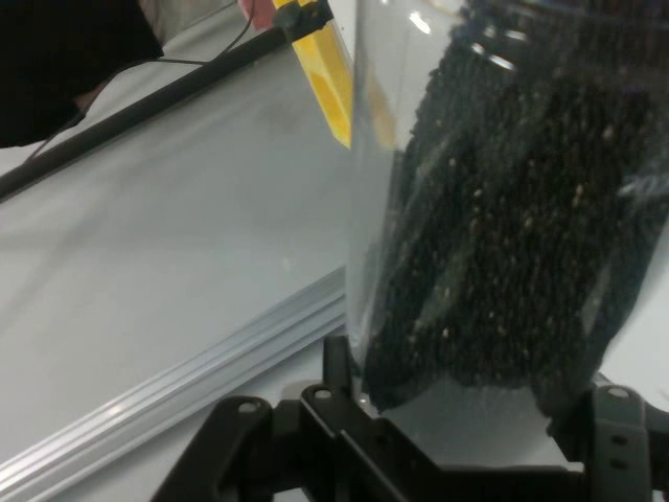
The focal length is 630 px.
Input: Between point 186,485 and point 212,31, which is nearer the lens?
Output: point 186,485
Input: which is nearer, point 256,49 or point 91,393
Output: point 91,393
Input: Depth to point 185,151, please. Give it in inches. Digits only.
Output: 58
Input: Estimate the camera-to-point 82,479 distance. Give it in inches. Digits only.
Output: 35
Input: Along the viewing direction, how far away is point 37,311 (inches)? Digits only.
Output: 46
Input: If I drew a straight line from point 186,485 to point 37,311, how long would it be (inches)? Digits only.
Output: 47
